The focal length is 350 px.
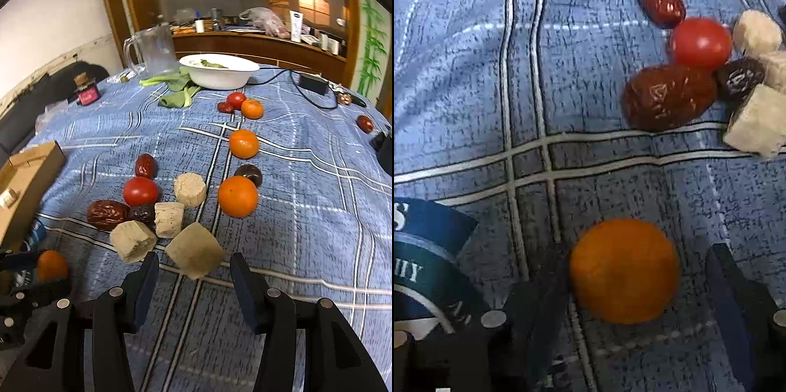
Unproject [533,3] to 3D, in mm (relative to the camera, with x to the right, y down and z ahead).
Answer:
(-31, -94, 151)

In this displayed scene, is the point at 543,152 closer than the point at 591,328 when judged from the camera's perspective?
No

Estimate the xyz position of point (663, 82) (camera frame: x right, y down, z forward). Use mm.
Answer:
(29, -46, 133)

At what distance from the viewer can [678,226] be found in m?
0.14

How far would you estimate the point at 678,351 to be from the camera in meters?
0.12

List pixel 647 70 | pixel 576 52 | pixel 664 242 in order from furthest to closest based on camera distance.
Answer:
pixel 576 52 → pixel 647 70 → pixel 664 242

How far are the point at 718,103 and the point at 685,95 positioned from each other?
0.03 meters

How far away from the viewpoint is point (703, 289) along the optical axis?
0.13 meters

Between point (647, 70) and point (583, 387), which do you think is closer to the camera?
point (583, 387)

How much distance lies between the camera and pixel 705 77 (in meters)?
0.14

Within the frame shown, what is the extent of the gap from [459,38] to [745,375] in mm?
167

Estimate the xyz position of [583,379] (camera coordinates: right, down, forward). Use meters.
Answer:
(-0.004, 0.068, 0.115)

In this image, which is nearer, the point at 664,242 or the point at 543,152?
the point at 664,242

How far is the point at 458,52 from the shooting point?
0.464 feet

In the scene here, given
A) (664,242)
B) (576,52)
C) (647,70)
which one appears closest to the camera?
(664,242)

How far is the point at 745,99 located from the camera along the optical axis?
5.48 inches

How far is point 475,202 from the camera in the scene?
13.4 cm

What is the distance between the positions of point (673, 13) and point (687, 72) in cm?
4.8

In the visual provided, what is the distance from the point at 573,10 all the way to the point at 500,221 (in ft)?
0.38

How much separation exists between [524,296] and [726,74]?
0.13 meters

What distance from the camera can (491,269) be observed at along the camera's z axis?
0.13 m

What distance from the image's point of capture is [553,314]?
0.304 ft

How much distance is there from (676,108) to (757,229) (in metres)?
0.06
